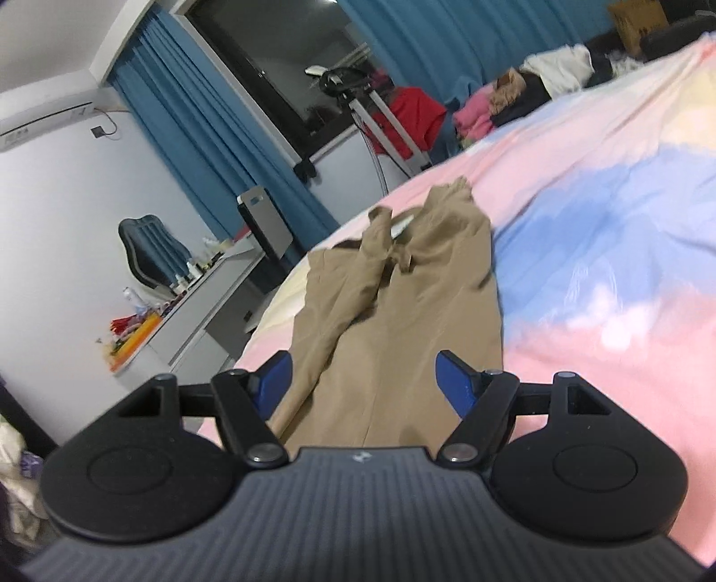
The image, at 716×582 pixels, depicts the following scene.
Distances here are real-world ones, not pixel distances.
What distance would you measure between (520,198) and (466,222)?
0.270 feet

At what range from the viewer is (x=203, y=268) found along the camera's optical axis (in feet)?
5.552

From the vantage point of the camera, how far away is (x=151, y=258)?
1500mm

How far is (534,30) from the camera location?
109.3 cm

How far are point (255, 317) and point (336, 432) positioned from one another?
4.982 ft

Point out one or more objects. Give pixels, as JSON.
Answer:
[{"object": "waistband", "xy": [430, 202]}]

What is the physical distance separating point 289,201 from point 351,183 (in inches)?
14.34

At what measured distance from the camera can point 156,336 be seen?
42.74 inches

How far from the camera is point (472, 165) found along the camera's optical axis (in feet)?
1.732

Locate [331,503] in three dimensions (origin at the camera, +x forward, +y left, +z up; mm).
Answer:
(45, 5, -37)

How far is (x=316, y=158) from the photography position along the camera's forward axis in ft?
5.881

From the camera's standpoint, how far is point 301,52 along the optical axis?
158.4 cm

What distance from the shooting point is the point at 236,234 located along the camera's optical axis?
6.425 ft

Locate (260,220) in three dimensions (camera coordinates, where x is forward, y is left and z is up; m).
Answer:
(1.430, 0.460, 0.252)

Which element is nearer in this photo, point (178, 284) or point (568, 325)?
point (568, 325)

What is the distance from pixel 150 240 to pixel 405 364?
174.0 centimetres

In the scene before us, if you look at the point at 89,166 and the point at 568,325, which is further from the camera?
the point at 89,166

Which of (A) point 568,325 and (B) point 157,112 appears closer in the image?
(A) point 568,325
